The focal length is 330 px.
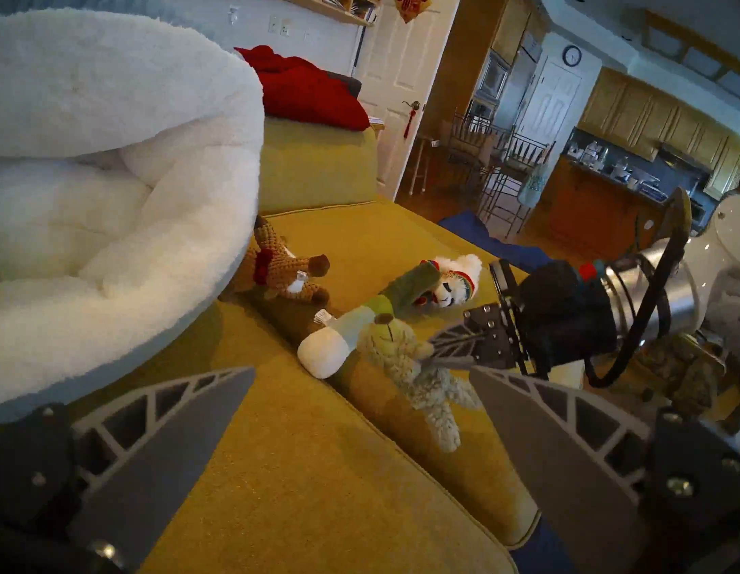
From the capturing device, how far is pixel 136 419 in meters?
0.069

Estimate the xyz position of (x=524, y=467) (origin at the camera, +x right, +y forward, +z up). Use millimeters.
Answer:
(40, 80, -46)

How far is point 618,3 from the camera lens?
2509 millimetres

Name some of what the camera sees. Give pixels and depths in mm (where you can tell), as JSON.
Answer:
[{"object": "long tube toy", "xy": [351, 333]}, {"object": "white animal", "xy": [450, 280], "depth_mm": 526}]

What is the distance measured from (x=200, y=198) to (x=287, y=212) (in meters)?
0.397

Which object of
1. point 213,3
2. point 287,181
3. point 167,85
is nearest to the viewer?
point 167,85

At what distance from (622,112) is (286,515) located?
18.945 feet

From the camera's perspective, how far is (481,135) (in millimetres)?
3188

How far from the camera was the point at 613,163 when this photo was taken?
4.023 meters

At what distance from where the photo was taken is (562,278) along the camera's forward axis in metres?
0.230

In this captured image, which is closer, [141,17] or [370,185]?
[141,17]

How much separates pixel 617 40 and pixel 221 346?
554.4 centimetres

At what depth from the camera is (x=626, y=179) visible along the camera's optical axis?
3.392 m

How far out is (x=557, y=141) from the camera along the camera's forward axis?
447.8 cm

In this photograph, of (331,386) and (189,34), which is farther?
(331,386)

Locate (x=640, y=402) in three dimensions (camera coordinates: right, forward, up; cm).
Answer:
(153.6, 166.5, -65.6)

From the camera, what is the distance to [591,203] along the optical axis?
3.627 m

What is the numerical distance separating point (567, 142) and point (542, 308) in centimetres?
546.3
